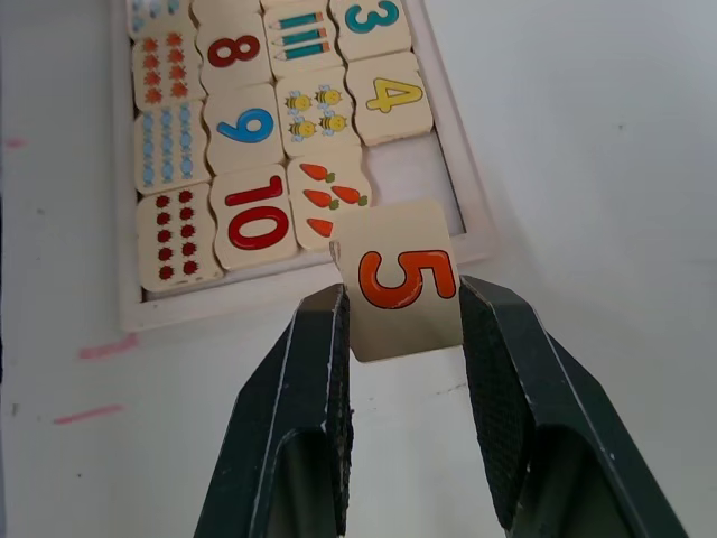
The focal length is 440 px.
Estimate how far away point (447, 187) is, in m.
0.154
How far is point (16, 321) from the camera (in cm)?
15.4
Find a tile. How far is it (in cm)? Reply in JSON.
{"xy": [250, 201], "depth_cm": 15.5}
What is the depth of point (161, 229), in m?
0.155
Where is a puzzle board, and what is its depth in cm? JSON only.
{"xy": [305, 112], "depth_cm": 16.3}
